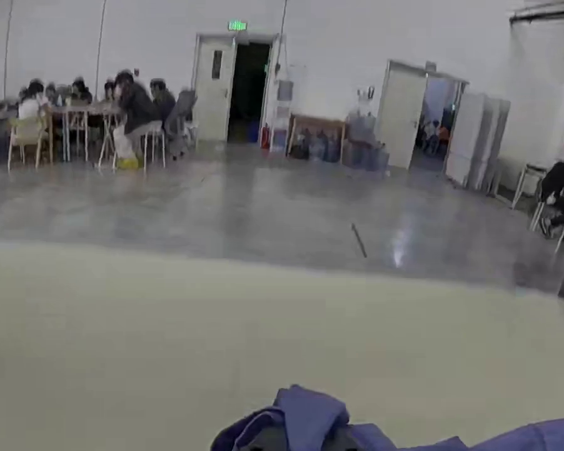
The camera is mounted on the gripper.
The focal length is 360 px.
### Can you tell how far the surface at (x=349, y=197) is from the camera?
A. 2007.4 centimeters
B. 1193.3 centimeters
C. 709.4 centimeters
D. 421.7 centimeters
D. 421.7 centimeters

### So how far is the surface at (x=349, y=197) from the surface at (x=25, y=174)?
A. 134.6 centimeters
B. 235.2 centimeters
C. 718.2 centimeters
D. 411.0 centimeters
D. 411.0 centimeters

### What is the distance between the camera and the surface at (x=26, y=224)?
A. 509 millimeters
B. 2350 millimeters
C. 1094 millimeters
B. 2350 millimeters

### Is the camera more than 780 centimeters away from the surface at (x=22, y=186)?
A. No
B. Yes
A. No

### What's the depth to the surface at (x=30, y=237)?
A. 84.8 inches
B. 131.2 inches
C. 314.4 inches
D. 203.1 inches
A. 84.8 inches

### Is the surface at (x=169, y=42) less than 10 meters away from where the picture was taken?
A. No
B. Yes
B. Yes

